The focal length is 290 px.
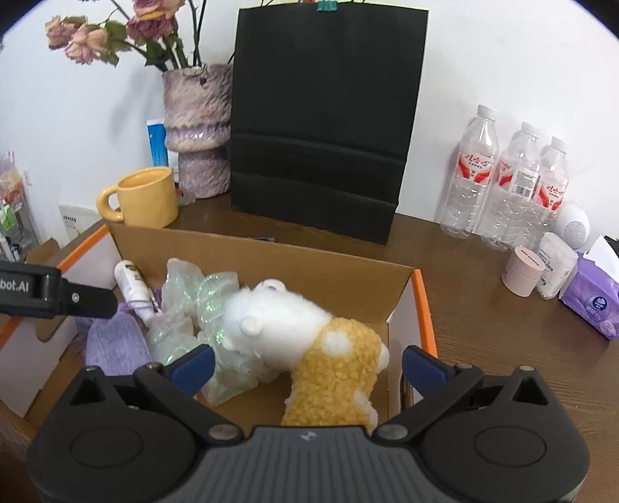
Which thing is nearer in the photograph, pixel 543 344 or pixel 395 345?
pixel 395 345

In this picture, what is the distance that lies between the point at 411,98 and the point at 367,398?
0.31 meters

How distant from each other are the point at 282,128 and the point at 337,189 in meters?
0.11

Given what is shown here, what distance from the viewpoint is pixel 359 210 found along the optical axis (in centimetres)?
38.1

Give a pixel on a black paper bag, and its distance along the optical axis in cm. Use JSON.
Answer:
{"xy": [325, 124], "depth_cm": 32.6}

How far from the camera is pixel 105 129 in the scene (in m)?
0.57

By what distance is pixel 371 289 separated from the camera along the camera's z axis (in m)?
0.26

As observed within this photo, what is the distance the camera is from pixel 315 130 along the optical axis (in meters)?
0.34

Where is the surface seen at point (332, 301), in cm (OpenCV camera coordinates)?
(2.3, 2.2, 27.6)

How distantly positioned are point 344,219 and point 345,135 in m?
0.12

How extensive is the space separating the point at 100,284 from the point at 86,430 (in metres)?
0.29

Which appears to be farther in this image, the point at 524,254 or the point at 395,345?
the point at 524,254

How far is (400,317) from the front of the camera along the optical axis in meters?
0.24

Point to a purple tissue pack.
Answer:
(596, 302)

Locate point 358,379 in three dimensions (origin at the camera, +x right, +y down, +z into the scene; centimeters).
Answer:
(3.0, 6.2, 16.9)

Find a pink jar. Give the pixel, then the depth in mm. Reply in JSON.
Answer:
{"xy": [522, 271], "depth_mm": 315}

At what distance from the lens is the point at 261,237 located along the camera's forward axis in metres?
0.38

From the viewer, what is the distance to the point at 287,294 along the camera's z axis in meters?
0.20

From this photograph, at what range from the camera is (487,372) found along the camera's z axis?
0.24m

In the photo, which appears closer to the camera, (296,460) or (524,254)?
(296,460)
